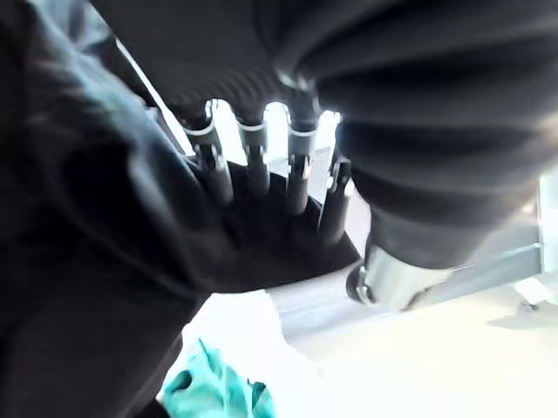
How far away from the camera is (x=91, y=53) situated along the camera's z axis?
0.161 metres

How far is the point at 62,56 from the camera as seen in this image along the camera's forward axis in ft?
0.422

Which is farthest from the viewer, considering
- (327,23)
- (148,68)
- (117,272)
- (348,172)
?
(117,272)

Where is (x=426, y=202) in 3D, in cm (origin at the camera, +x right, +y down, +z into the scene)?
(3.5, -0.4, 6.6)

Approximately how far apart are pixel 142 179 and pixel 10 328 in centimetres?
8.2

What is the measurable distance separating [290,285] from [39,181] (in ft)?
0.400

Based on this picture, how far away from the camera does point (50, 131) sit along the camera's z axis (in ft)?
0.393

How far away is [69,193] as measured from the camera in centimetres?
12.1

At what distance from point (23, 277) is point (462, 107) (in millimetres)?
162

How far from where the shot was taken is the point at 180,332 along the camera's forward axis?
0.482 ft

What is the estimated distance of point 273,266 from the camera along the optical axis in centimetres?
11.9

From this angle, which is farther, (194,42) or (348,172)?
(348,172)

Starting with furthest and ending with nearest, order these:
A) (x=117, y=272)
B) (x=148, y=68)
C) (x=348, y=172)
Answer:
(x=117, y=272)
(x=348, y=172)
(x=148, y=68)

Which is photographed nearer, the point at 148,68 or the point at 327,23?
the point at 327,23

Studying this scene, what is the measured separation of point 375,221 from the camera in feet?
0.268

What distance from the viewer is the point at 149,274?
12.8cm

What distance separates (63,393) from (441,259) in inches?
6.60

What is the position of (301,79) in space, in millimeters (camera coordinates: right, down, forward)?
(3, -33, 63)

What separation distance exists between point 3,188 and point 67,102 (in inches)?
1.86

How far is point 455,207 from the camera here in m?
0.064

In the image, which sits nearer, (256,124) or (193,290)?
(256,124)

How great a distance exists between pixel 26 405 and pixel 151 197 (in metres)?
0.105

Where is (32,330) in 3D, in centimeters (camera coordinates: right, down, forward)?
(-11.0, 4.8, 11.2)
